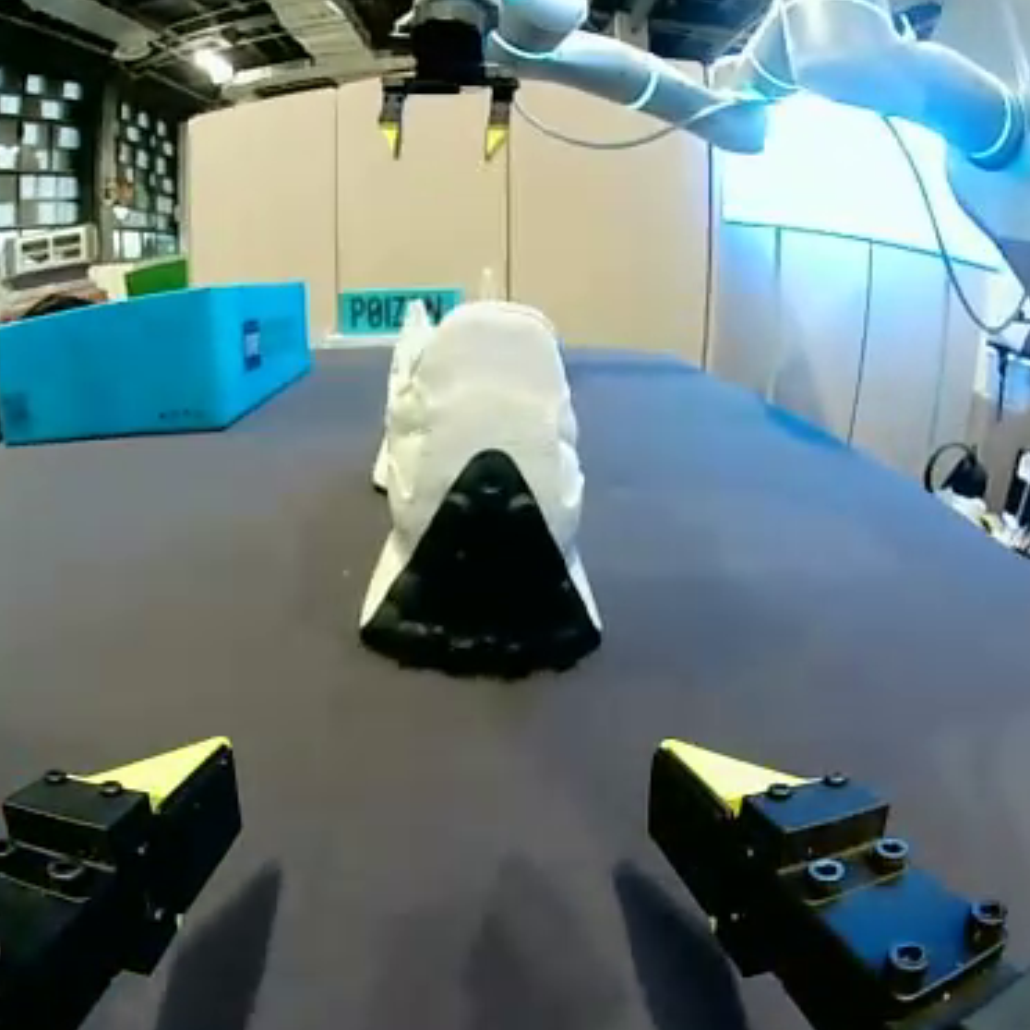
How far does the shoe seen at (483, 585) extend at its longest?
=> Around 5.0 in long.
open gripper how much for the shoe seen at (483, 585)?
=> I'd say 2.6 in.
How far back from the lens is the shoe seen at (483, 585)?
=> Roughly 7.5 in from the viewpoint.
